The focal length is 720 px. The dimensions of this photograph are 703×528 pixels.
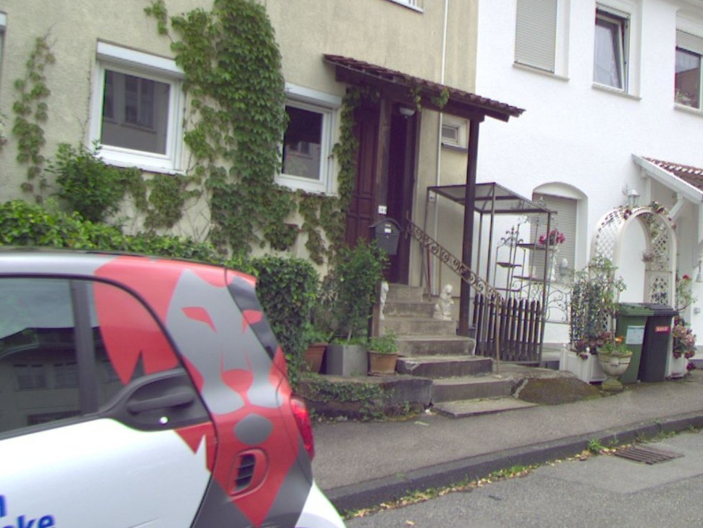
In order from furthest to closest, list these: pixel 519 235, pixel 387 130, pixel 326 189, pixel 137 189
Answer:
pixel 519 235 → pixel 326 189 → pixel 387 130 → pixel 137 189

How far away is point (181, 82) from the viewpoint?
7.39 meters

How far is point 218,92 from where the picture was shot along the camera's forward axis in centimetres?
747

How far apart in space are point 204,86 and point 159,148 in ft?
2.59

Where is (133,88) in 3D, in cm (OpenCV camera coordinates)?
(-297, -230, 997)

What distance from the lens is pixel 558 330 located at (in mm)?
10248

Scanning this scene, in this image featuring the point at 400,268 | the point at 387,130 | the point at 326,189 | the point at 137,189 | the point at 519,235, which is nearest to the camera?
the point at 137,189

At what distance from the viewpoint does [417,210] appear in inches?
355

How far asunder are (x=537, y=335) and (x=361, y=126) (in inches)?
150

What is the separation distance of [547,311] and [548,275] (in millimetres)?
451

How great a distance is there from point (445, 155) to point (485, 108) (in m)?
1.12

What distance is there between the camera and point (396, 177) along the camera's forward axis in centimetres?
914

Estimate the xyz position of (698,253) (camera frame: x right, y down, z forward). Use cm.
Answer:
(570, -17, 1159)

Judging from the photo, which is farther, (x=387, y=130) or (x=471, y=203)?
(x=471, y=203)

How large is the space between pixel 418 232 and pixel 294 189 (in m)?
1.78

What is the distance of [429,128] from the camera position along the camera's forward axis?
9.13m

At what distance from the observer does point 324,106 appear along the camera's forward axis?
8.35 meters

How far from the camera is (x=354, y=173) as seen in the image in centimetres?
869

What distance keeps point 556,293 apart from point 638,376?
189 centimetres

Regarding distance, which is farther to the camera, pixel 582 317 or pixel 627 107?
pixel 627 107

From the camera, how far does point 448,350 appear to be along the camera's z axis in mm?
7644

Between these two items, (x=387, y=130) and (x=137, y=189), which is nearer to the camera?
(x=137, y=189)

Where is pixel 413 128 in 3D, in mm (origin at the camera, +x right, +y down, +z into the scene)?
(798, -1648, 9053)
